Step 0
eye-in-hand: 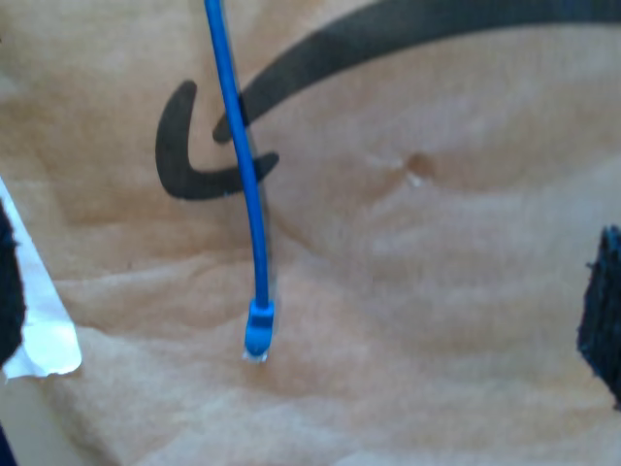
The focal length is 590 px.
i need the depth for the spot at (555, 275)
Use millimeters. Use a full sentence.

The distance between the lens and the spot at (555, 275) is 278mm.

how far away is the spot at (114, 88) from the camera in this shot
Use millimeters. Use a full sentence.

The distance from the camera to the spot at (114, 88) is 267mm.

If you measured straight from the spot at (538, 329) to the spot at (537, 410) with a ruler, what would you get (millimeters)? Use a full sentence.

The Euclidean distance from the spot at (538, 329) to the spot at (537, 410) measures 46mm.

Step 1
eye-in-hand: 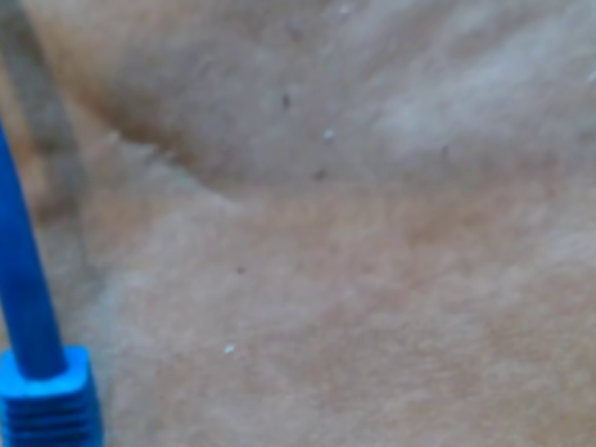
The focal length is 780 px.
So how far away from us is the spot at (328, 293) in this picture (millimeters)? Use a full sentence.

From the lens, the spot at (328, 293) is about 125mm away.

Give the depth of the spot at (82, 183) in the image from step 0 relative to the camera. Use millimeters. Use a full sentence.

The spot at (82, 183) in the image from step 0 has a depth from the camera of 283mm.

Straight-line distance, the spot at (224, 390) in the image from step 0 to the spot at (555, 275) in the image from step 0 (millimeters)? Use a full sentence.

A straight line from the spot at (224, 390) in the image from step 0 to the spot at (555, 275) in the image from step 0 would be 178mm long.

